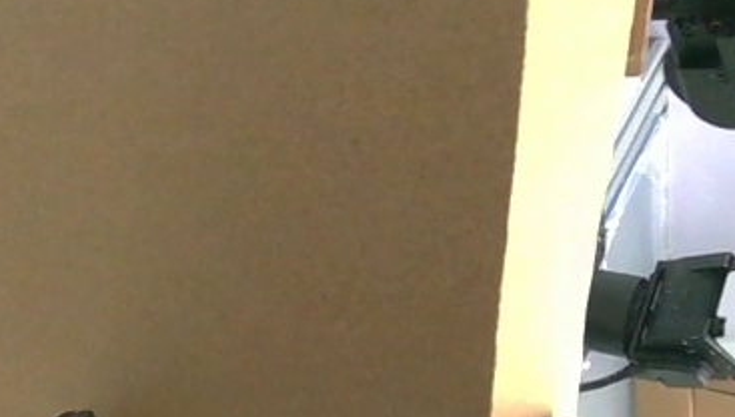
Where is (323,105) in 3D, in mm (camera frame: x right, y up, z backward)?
(-6, 13, -110)

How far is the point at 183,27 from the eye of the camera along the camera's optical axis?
0.119 meters

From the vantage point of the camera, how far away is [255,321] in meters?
0.120

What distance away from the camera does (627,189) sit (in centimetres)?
80.8

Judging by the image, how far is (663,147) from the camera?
89.8 centimetres

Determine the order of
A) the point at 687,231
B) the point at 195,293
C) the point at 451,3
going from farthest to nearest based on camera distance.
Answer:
1. the point at 687,231
2. the point at 195,293
3. the point at 451,3

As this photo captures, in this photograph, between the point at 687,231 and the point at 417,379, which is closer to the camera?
the point at 417,379

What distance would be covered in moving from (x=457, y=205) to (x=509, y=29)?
0.81 inches

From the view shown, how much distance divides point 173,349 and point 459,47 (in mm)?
62

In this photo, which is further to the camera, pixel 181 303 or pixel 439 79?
pixel 181 303

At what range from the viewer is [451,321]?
10.6 centimetres

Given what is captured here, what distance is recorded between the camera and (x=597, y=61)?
12.7cm

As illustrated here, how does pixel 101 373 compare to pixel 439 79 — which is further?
pixel 101 373

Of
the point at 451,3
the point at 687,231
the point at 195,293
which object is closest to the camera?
the point at 451,3

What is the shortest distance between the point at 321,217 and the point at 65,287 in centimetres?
5.2

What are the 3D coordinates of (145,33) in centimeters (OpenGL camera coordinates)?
(-3.1, 2.4, -12.2)

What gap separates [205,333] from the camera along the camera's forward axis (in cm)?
12.4

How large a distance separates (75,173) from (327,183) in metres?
0.046

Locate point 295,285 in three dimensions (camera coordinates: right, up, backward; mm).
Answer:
(-10, -11, -116)

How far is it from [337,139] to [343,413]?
0.121 feet

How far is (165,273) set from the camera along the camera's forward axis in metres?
0.127

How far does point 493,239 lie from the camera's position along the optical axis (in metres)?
0.102
